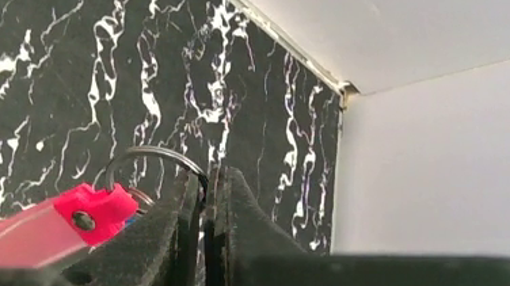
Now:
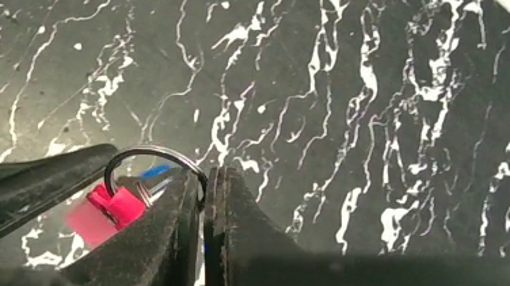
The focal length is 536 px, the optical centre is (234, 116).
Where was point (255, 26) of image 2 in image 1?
[24, 56]
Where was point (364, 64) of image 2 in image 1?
[145, 91]
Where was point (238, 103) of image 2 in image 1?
[11, 142]
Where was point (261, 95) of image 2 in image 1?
[38, 131]
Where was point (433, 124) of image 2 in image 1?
[218, 144]
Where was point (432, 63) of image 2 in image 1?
[209, 86]
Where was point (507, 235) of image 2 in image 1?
[295, 241]
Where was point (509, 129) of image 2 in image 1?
[284, 143]
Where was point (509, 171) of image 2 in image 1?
[289, 181]
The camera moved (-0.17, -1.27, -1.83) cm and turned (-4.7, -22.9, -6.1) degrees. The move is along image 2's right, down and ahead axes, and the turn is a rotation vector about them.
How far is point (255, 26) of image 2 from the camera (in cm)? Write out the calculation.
Match in image 1: (24, 56)
Lens distortion: small
Corrected for the turn = (24, 56) rotated by (4.7, 22.9, 6.1) degrees = (256, 6)
Parallax in y = 6 - 26 = -20 px
Pixels from centre = 6 - 116 = -110 px
Depth = (focal length × move down - pixels from centre × move ahead) / parallax = (536 × (-1.27) - (-110) × (-1.83)) / (-20) = (-680.72 - 201.3) / (-20) = -882.02 / (-20) = 44.1 cm
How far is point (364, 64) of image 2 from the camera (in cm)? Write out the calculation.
Match in image 1: (145, 91)
Lens distortion: small
Corrected for the turn = (145, 91) rotated by (4.7, 22.9, 6.1) degrees = (368, 48)
Parallax in y = 48 - 64 = -16 px
Pixels from centre = 48 - 116 = -68 px
Depth = (focal length × move down - pixels from centre × move ahead) / parallax = (536 × (-1.27) - (-68) × (-1.83)) / (-16) = (-680.72 - 124.44) / (-16) = -805.16 / (-16) = 50.3 cm
